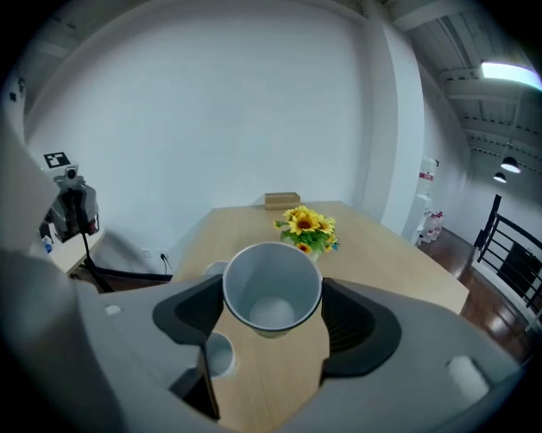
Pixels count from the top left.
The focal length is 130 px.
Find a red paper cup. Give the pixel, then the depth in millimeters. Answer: no red paper cup in view
